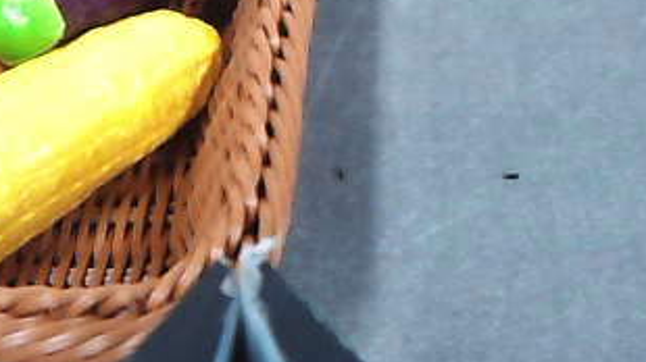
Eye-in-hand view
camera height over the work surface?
The camera is 21.0 centimetres above the work surface.
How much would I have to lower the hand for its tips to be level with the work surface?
To bring its tips level with the work surface, the hand must descend 10.2 centimetres.
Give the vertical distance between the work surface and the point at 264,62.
The point at 264,62 is 6.7 centimetres above the work surface.
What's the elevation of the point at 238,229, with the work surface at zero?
Relative to the work surface, the height of the point at 238,229 is 6.8 centimetres.
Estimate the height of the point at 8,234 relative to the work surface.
Relative to the work surface, the height of the point at 8,234 is 3.6 centimetres.
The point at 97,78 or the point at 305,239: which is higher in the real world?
Of the point at 97,78 and the point at 305,239, the point at 97,78 is higher.
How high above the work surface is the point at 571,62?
Relative to the work surface, the height of the point at 571,62 is 0.0 centimetres.
